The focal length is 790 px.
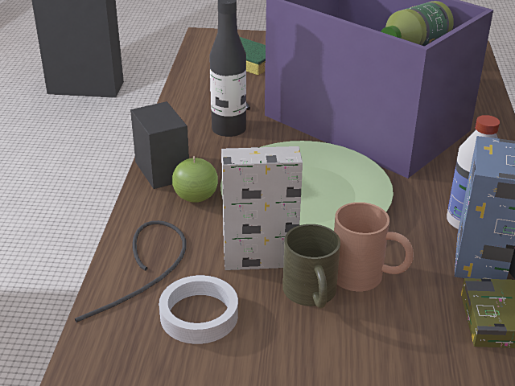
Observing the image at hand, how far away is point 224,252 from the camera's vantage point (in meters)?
1.036

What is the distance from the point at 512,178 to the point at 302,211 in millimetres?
325

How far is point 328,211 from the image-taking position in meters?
1.158

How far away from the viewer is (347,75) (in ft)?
4.039

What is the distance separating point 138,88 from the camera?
3005 mm

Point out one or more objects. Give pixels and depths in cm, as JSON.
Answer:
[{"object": "mug", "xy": [311, 271], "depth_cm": 96.6}]

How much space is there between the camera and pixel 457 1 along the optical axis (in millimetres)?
1265

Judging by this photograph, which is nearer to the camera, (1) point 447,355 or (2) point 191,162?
(1) point 447,355

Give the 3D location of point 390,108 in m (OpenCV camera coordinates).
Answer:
(0.204, -0.130, 1.201)

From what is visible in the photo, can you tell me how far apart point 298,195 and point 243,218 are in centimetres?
7.7

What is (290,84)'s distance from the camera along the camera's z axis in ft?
4.342

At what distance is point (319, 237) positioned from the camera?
1.018m

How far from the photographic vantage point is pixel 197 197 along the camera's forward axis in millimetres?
1154

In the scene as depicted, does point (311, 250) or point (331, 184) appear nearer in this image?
point (311, 250)

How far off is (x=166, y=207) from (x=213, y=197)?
2.94 inches

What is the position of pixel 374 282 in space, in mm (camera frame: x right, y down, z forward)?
(152, 117, 1022)

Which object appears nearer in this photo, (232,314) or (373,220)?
(232,314)

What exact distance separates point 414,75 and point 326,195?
0.720 ft
